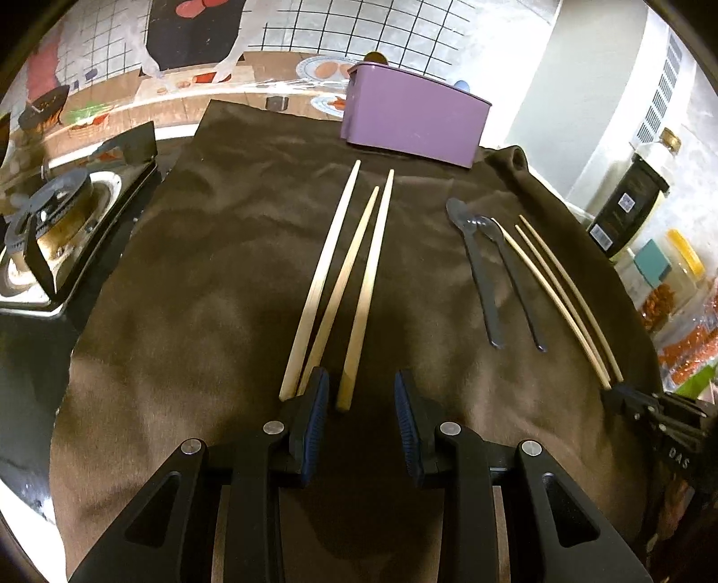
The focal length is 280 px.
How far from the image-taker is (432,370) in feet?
0.47

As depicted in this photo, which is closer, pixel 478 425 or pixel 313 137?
pixel 478 425

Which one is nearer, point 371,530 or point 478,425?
point 371,530

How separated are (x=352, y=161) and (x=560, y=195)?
298mm

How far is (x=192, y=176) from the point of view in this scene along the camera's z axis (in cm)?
18.7

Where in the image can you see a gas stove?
[50, 215]

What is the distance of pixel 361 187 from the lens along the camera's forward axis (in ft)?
0.77

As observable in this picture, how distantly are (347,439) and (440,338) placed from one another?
0.08m

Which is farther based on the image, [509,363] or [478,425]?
[509,363]

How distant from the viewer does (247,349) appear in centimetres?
12.6

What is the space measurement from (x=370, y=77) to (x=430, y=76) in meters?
0.16

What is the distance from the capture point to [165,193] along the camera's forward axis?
0.559ft

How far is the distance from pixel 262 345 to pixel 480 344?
0.13 m

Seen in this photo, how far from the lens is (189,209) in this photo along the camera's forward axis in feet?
0.55

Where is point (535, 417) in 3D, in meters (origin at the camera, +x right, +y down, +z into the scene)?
(0.109, 0.071, 0.135)

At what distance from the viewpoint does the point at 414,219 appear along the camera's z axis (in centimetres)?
22.8

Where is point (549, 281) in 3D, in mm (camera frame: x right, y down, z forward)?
(192, -22, 231)

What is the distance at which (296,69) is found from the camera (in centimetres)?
28.3

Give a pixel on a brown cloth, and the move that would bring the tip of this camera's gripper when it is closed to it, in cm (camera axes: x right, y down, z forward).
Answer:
(202,292), offset (-8.8, -4.1, 0.6)
